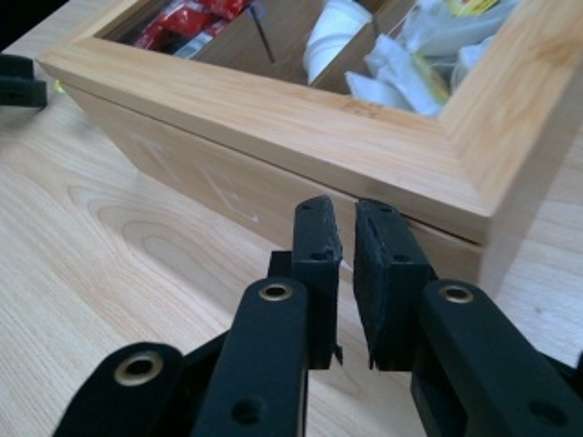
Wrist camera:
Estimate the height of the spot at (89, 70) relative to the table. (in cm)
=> 9.0 centimeters
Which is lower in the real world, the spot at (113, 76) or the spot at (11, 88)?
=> The spot at (11, 88)
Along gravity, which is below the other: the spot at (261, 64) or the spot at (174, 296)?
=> The spot at (174, 296)
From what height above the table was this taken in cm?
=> 16.3 centimeters
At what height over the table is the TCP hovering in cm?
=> 6.9 centimeters
